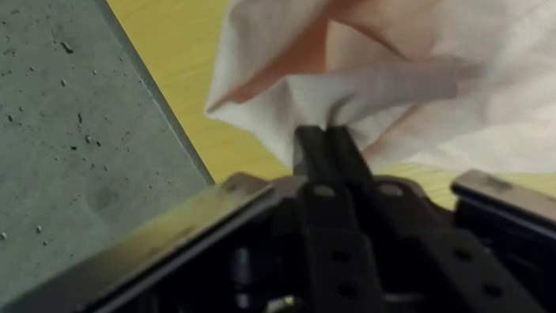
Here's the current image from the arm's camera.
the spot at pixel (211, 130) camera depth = 0.461 meters
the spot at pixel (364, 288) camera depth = 0.093 meters
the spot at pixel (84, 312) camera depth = 0.089 meters
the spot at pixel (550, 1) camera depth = 0.186 meters
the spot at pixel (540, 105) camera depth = 0.203 meters
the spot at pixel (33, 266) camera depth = 0.323 meters
